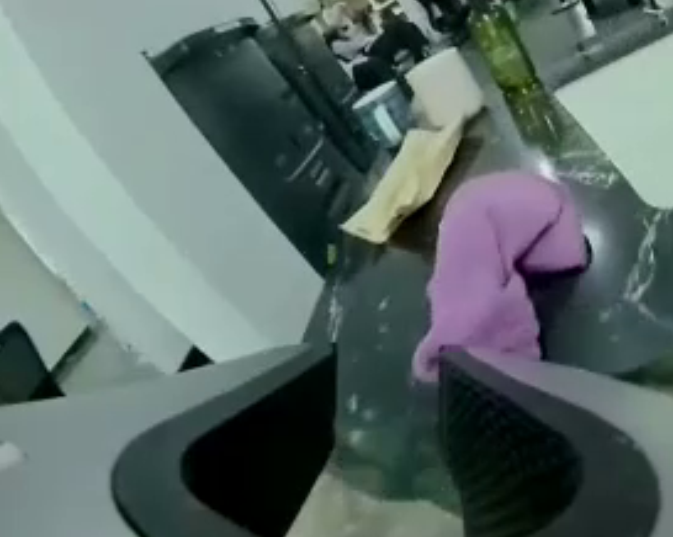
**how much further back is point (107, 11) compared to point (597, 166)
Roughly is fine. Say it as you would aloud.**
thirty-eight centimetres

**Could you estimate how much farther point (452, 144) is from the camera than point (555, 291)? Roughly is fine. Say it as you would aloud.**
twenty centimetres

**dist point (452, 144) to point (555, 291)? Roughly is fine. Say it as you would aloud.**
twenty-five centimetres

**Estimate, in the real 3D scene, the distance from point (107, 11) to point (597, 166). Roughly is fine. Say it as you would aloud.**
ninety-one centimetres

**When you look at this picture and think about how far things are from the camera, which would you say is nearer, point (583, 338) or point (274, 94)?**
point (583, 338)

**How far is point (617, 314) from where the picture was taken? Roughly is fine. Say it as you would aloud.**
sixteen centimetres

